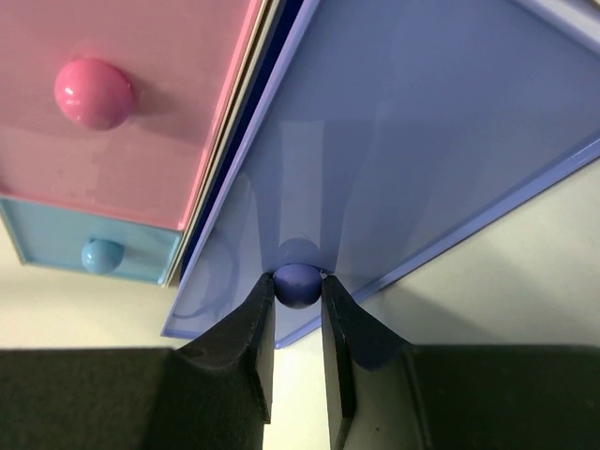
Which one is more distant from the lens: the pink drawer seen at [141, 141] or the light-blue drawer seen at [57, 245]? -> The light-blue drawer.
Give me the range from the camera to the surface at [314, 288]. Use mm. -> Roughly 139 millimetres.
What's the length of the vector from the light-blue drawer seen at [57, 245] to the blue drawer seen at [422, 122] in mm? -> Roughly 189 millimetres.
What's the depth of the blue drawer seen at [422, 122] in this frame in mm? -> Roughly 82 millimetres.
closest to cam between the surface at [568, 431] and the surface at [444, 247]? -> The surface at [568, 431].
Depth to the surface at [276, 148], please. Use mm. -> Roughly 90 millimetres.
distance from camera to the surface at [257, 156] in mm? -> Roughly 93 millimetres.
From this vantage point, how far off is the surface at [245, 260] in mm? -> Roughly 137 millimetres.
